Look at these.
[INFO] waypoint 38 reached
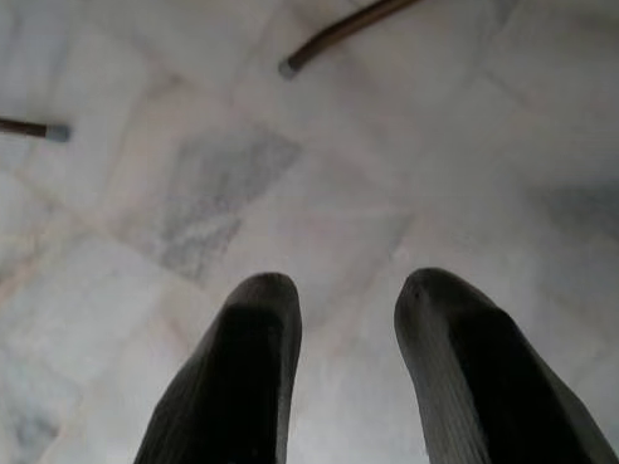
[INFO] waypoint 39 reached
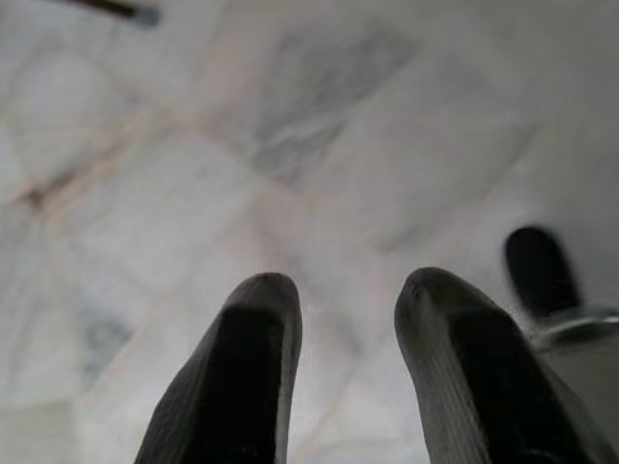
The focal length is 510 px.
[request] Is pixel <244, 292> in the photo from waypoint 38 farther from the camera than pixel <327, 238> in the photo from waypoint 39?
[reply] No
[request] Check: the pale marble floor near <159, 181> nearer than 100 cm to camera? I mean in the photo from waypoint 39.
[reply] Yes
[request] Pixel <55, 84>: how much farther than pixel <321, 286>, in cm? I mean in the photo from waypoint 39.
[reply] 12.6
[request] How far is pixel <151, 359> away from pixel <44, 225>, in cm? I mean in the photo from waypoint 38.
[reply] 28.5
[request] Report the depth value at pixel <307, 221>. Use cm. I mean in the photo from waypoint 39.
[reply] 69.5
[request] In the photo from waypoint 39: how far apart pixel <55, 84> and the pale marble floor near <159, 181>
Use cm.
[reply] 23.6
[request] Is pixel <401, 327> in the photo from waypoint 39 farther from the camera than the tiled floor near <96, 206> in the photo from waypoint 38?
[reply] No
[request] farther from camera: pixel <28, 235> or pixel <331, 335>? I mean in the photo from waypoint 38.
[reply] pixel <28, 235>
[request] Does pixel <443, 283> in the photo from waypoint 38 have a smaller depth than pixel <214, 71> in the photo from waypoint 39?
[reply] Yes
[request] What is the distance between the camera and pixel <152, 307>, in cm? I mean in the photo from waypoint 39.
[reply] 76.2
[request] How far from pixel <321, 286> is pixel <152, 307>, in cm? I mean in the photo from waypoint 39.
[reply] 26.4
